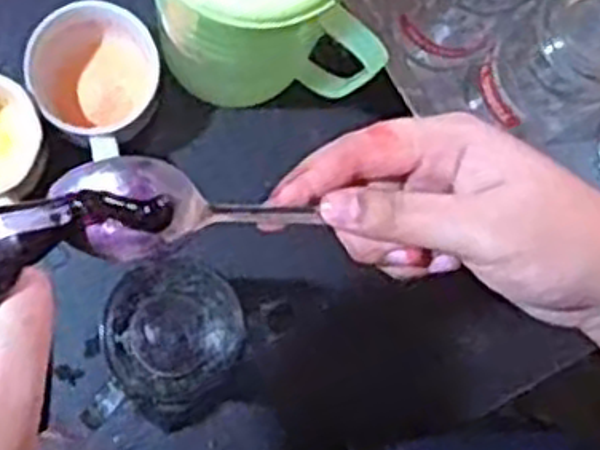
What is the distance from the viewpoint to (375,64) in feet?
1.712

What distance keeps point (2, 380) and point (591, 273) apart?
20.1 centimetres

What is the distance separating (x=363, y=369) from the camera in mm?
659

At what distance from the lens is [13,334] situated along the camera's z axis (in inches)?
12.34

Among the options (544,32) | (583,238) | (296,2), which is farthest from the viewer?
(544,32)

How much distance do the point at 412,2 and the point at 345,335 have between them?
0.221m

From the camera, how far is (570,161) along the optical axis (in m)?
0.689

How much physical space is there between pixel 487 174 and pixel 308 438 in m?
0.328

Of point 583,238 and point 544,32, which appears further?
point 544,32

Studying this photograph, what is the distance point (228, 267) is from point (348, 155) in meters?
0.289

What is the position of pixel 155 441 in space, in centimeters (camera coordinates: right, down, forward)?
(-9.0, 13.4, 63.0)

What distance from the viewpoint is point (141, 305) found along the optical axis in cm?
62.7

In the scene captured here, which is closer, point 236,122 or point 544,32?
point 544,32

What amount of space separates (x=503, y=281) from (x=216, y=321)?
1.000 ft

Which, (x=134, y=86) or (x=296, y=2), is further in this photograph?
(x=134, y=86)

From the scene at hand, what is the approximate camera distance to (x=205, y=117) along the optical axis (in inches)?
26.03

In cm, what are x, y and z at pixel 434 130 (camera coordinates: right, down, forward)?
(4.9, -3.5, 37.4)

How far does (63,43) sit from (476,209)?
365 mm

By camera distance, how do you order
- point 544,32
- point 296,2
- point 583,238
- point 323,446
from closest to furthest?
point 583,238 → point 296,2 → point 544,32 → point 323,446

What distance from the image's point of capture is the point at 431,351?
26.03 inches

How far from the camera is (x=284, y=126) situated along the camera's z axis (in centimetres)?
66.9

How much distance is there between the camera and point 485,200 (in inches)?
14.17

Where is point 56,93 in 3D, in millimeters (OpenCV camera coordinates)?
(-156, -84, 633)
